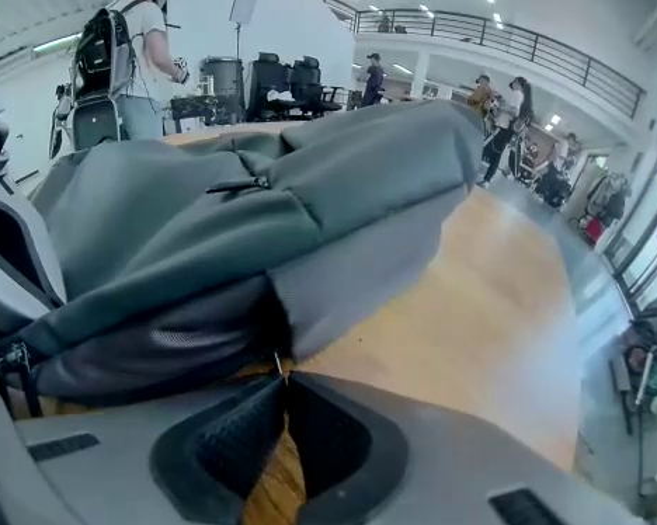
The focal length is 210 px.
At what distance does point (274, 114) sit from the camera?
271.9 centimetres

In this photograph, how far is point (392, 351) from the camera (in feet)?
0.46

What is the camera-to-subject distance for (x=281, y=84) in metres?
2.51

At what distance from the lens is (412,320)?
161 millimetres

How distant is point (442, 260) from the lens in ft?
0.75

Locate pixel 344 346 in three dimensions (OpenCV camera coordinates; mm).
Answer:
(12, 55, 135)

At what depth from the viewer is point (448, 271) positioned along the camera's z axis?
216 millimetres

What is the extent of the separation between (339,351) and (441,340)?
82mm

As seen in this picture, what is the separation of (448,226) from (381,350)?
0.23 meters

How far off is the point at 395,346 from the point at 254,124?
827mm

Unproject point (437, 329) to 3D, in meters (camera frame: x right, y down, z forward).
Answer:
(0.087, 0.051, 0.159)

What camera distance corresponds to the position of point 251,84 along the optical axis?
7.577 feet

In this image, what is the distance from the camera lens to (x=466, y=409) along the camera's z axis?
0.377 feet

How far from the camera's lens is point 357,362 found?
5.05 inches

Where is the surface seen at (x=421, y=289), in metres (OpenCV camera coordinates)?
(0.084, 0.024, 0.188)
